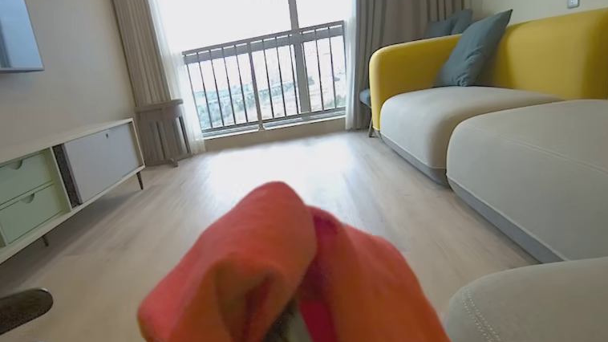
In terms of distance from the camera, does the spot at pixel (27, 98) exceed the low TV cabinet @ (12, 198)? -> Yes.
Identify whichever of the spot at pixel (37, 49) and the spot at pixel (354, 139) lies farther from the camera. Answer in a sentence. -> Between the spot at pixel (37, 49) and the spot at pixel (354, 139), the more distant from the lens is the spot at pixel (354, 139).
Which has the larger depth value, the spot at pixel (94, 34) or the spot at pixel (349, 164)? Answer in a sentence. -> Given the spot at pixel (94, 34) and the spot at pixel (349, 164), the farther one from the lens is the spot at pixel (94, 34).
